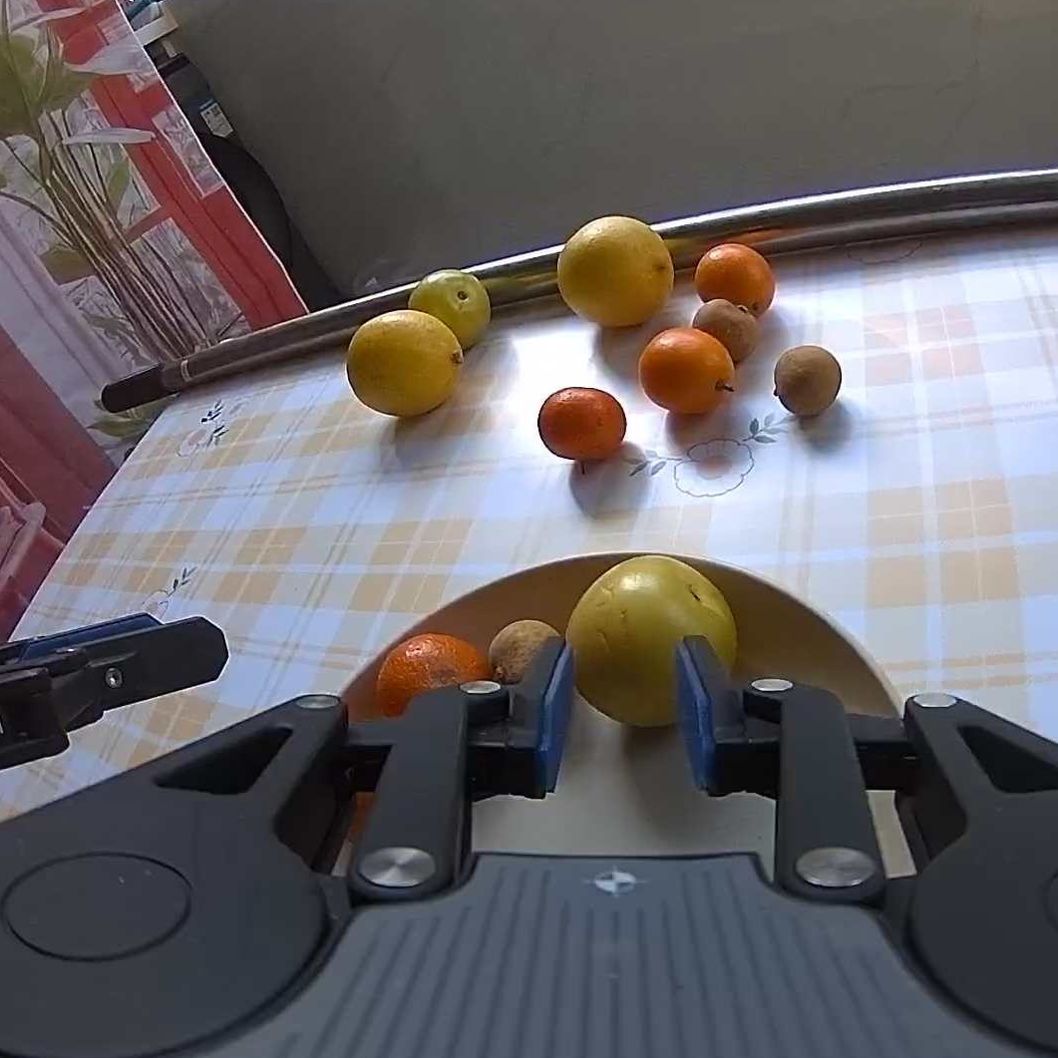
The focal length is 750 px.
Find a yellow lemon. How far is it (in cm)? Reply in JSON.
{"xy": [617, 272], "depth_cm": 34.4}
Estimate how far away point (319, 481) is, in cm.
38.5
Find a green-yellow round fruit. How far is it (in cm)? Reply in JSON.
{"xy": [407, 358], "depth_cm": 36.0}
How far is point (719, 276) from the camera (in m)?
0.328
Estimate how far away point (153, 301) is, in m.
0.831
